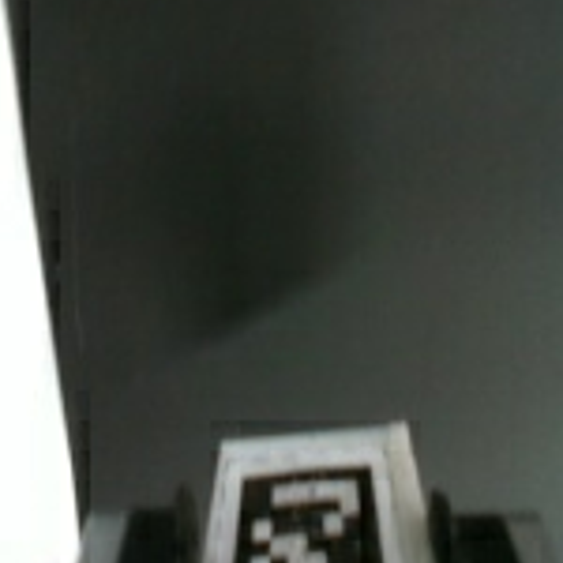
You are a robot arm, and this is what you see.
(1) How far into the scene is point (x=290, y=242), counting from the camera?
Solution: 114 mm
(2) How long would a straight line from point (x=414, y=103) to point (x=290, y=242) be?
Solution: 27 mm
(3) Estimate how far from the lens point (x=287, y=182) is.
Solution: 111 mm
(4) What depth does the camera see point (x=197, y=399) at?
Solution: 120 mm
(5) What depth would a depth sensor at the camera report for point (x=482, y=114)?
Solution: 112 mm
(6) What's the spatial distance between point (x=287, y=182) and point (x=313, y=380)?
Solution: 25 mm
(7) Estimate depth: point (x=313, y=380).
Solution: 122 mm
